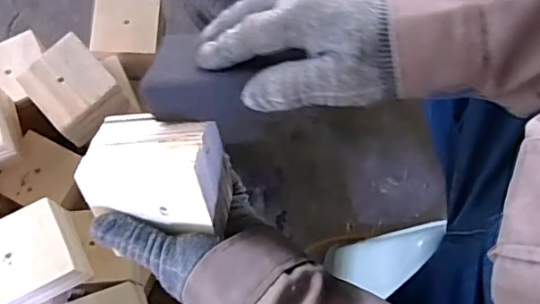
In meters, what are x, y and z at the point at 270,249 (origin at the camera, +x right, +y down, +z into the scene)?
(-0.001, 0.072, 0.381)

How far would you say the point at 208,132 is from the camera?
0.41m

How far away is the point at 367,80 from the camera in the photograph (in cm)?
33.3

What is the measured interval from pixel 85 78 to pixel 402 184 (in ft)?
1.66

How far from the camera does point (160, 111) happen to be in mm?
394

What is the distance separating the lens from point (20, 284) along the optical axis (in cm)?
54.4

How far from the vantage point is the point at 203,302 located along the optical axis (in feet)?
1.20

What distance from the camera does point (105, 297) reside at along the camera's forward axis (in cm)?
62.7

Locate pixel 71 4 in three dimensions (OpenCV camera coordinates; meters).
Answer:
(-0.346, -0.254, 0.908)

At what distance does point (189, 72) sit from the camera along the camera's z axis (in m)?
0.39

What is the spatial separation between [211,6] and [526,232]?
0.69m

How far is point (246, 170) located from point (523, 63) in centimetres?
52.1

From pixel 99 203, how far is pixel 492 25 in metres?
0.28

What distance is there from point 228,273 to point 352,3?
192mm

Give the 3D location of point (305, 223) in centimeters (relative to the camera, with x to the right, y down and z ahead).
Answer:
(5.2, 11.1, 81.6)

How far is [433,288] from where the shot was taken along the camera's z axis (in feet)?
1.39

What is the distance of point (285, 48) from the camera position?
358 mm

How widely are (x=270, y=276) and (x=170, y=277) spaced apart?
76mm
